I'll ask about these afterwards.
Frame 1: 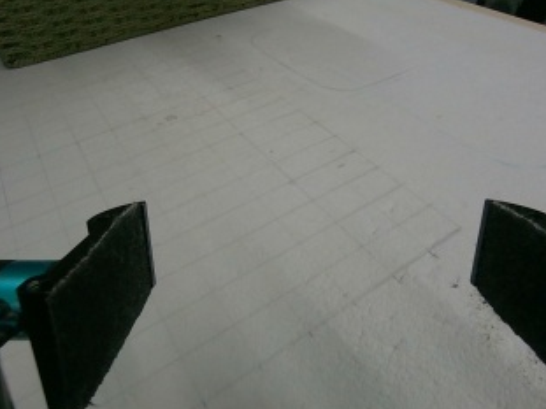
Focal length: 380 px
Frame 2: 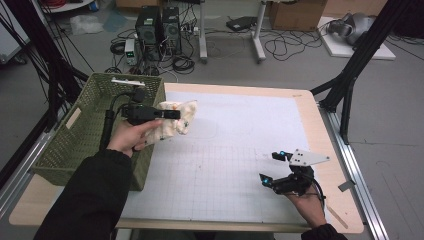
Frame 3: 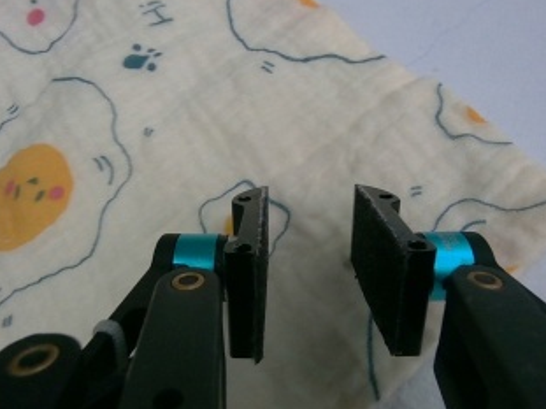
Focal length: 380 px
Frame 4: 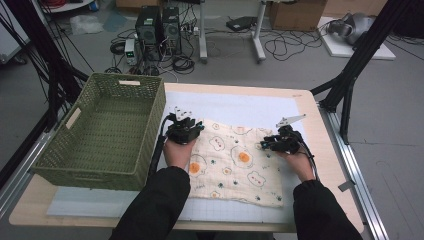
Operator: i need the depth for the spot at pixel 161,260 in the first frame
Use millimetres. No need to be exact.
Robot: 183 millimeters
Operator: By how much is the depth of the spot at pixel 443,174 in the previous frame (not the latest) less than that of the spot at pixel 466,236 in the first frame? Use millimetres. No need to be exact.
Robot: 68 millimeters
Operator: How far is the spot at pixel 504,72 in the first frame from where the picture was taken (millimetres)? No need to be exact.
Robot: 300 millimeters
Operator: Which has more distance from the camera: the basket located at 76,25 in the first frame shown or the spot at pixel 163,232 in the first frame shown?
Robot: the basket located at 76,25 in the first frame shown
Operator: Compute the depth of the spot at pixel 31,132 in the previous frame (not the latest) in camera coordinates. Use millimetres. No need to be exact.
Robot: 147 millimeters
